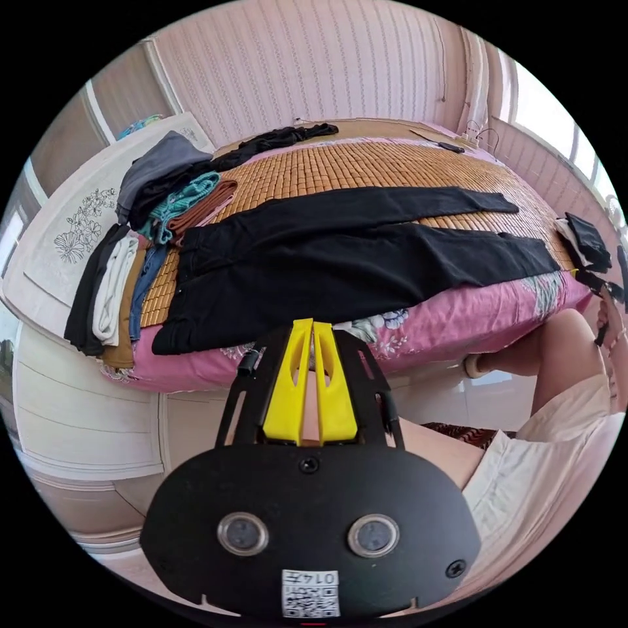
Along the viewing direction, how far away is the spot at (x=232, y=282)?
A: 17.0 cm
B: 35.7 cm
B

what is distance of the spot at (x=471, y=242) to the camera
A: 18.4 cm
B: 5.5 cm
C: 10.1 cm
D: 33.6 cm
D

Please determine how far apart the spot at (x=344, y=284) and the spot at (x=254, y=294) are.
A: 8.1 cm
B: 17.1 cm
B

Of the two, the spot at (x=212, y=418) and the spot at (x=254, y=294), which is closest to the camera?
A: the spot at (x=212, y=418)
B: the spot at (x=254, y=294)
B

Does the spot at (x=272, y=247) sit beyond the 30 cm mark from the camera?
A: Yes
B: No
A

